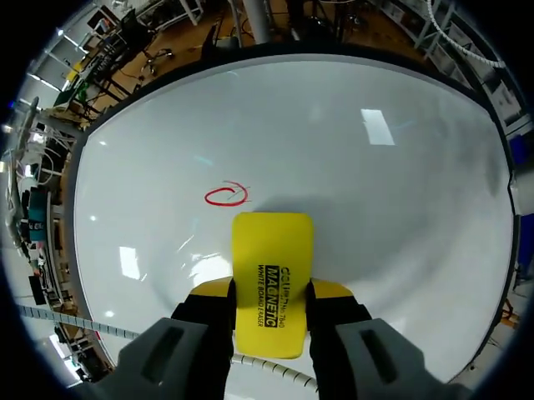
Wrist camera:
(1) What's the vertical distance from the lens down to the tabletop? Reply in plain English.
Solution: The lens's height over the tabletop is 12.8 cm.
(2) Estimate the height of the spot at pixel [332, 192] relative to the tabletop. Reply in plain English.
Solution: Measured up from the tabletop, the spot at pixel [332, 192] is at 0.0 cm.
